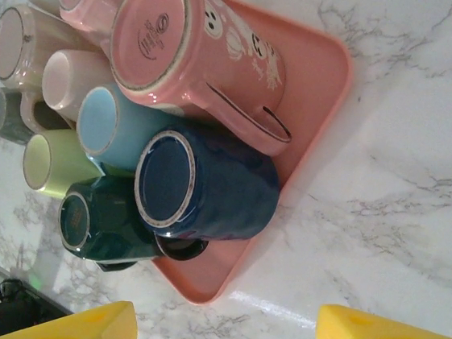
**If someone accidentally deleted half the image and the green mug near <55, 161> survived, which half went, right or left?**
right

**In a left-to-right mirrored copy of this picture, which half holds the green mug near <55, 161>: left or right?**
right

